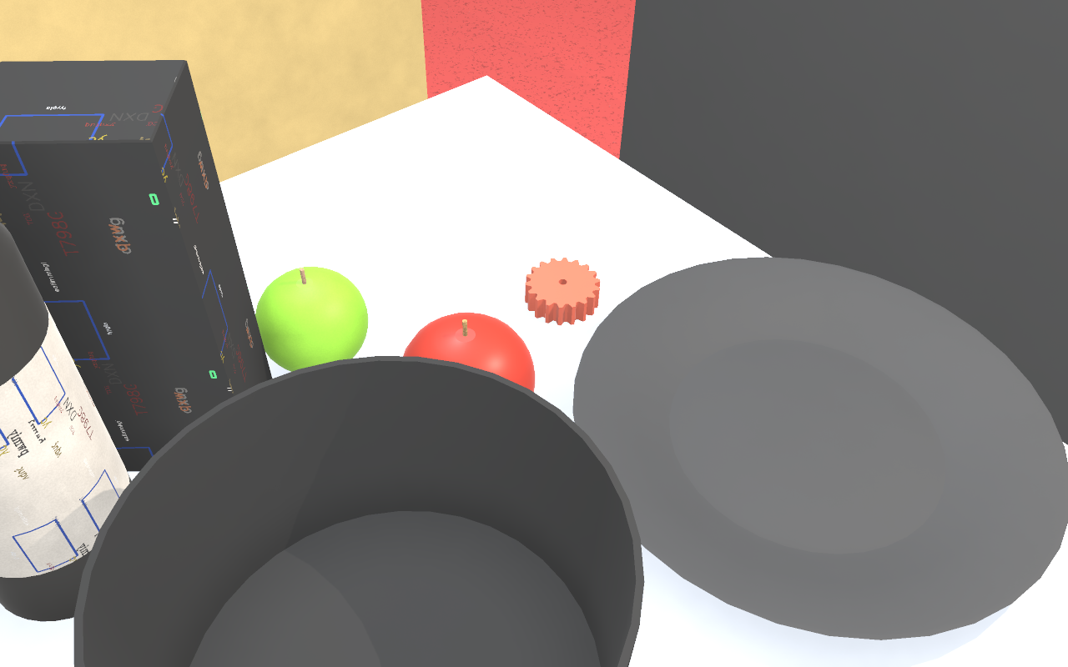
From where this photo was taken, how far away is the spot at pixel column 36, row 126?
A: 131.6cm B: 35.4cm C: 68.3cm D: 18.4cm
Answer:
B: 35.4cm
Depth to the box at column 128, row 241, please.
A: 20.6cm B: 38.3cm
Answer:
B: 38.3cm
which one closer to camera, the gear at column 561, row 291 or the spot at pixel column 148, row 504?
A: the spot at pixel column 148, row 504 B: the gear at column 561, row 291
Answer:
A: the spot at pixel column 148, row 504
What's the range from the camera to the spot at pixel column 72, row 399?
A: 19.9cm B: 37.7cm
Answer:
B: 37.7cm
